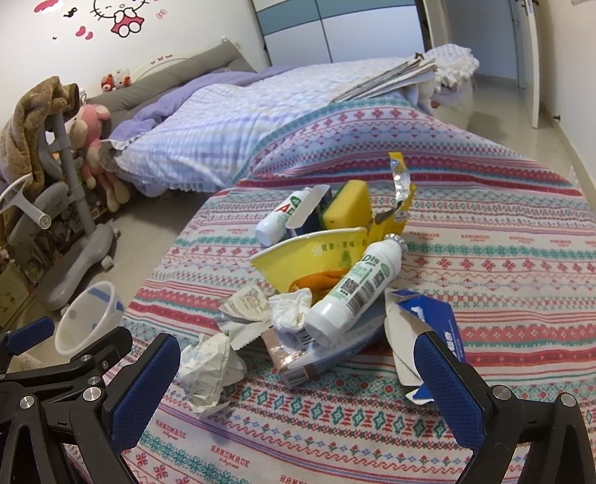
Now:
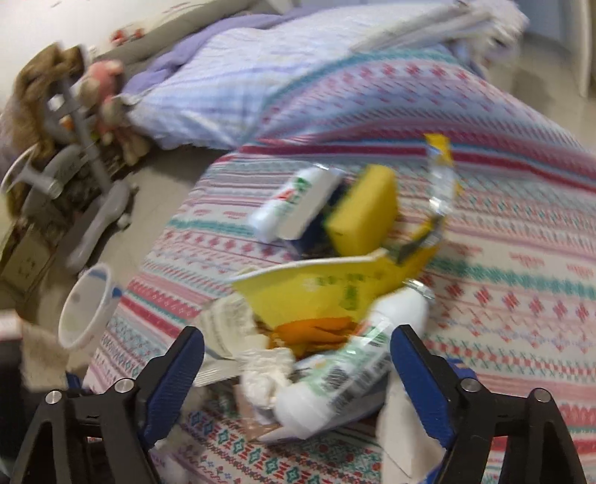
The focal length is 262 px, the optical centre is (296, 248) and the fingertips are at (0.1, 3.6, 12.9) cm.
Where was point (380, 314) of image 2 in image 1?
[371, 249]
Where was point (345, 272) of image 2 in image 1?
[341, 240]
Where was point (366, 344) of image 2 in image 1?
[366, 264]
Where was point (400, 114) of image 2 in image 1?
[367, 147]
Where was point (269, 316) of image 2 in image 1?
[286, 278]
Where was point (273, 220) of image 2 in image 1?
[276, 225]
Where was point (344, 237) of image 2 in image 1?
[335, 224]
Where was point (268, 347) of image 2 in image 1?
[290, 292]
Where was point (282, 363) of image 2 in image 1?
[303, 300]
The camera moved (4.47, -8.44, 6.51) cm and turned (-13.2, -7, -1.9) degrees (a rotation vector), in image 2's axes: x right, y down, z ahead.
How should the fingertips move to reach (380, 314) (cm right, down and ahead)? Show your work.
Match in image 1: (371, 249)
Lens distortion: small
With the camera's turn undone = (371, 249) rotated by (13.2, 7, 1.9) degrees = (411, 189)
Parallax in y = 189 - 314 = -125 px
Pixels from centre = 189 - 248 = -59 px
Depth = (focal length · move down - pixels from centre · move ahead) / parallax = (262 · (-8.44) - (-59) · 6.51) / (-125) = (-2211.28 - (-384.09)) / (-125) = -1827.19 / (-125) = 14.6 cm
Right of the camera ≈ 5.0 cm
Down from the camera ≈ 3.9 cm
From the fingertips = (right, down, depth) - fingertips = (5.0, 3.9, 14.6) - (0.1, 3.6, 12.9) = (4.9, 0.3, 1.7) cm
Between the fingers? no
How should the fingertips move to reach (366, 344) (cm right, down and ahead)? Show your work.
Match in image 1: (366, 264)
Lens distortion: small
With the camera's turn undone = (366, 264) rotated by (13.2, 7, 1.9) degrees = (403, 206)
Parallax in y = 206 - 344 = -138 px
Pixels from centre = 206 - 248 = -42 px
Depth = (focal length · move down - pixels from centre · move ahead) / parallax = (262 · (-8.44) - (-42) · 6.51) / (-138) = (-2211.28 - (-273.42)) / (-138) = -1937.86 / (-138) = 14.0 cm
Right of the camera ≈ 4.1 cm
Down from the camera ≈ 5.6 cm
From the fingertips = (right, down, depth) - fingertips = (4.1, 5.6, 14.0) - (0.1, 3.6, 12.9) = (4.0, 2.0, 1.1) cm
Between the fingers? no
